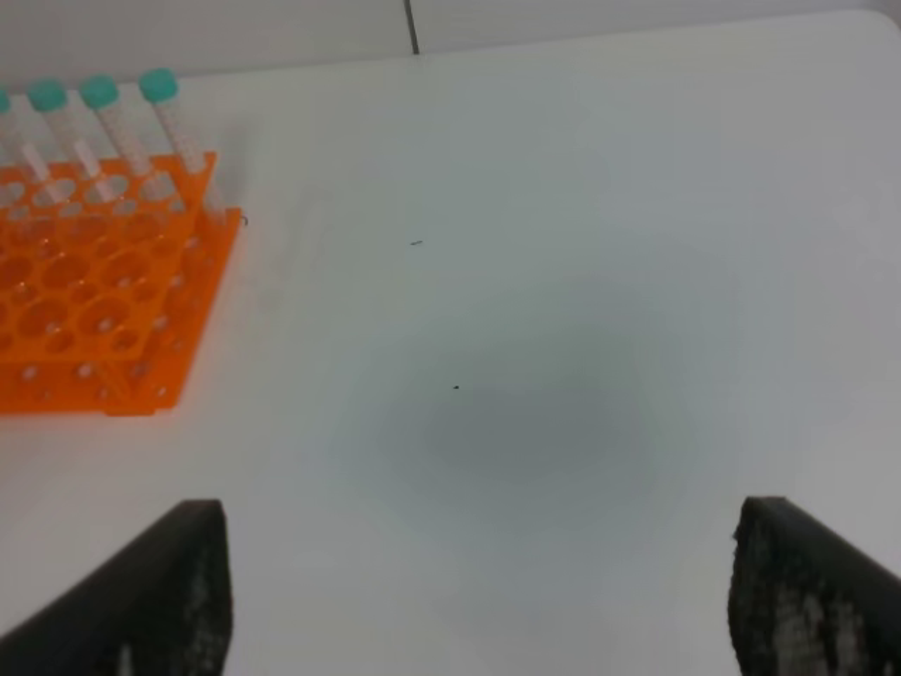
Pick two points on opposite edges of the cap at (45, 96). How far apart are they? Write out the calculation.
True size: about 2.0 cm
Edge pixels: (30, 100), (65, 91)
Apparent size = sqrt((65 - 30)^2 + (100 - 91)^2) = 36 px
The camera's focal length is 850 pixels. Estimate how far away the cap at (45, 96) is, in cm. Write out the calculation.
Distance from the camera = focal length * true size / apparent size = 850 * 2.0 / 36 = 47.2 cm
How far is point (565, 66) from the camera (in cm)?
66.1
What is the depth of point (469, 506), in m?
0.42
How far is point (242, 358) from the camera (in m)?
0.51
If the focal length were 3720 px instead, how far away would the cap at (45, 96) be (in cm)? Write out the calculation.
Distance from the camera = focal length * true size / apparent size = 3720 * 2.0 / 36 = 206.7 cm
